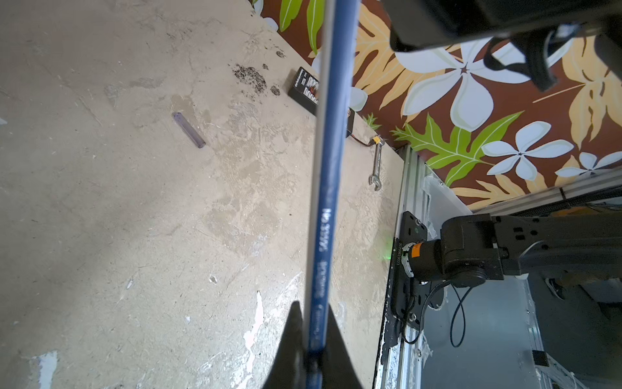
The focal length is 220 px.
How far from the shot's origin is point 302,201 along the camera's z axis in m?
0.334

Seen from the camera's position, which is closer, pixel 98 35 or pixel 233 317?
pixel 233 317

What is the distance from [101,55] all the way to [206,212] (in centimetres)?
20.8

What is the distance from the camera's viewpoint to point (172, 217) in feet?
0.767

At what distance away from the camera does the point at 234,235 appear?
0.262 meters

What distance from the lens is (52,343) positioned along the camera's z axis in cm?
16.3

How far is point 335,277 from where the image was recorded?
319mm

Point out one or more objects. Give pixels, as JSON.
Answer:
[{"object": "blue pencil", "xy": [331, 169]}]

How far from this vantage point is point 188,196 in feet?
0.819

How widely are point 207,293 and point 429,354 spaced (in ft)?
1.205

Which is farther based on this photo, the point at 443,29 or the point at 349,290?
the point at 349,290

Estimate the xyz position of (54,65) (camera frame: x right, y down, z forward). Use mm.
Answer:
(-262, -122, 224)

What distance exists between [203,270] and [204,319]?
0.145 feet

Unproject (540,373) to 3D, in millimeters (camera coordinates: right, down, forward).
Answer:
(562, 413, 530)

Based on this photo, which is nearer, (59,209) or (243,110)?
(59,209)

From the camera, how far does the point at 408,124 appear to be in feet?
1.805

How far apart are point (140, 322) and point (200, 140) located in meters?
0.187

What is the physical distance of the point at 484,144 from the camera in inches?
20.09
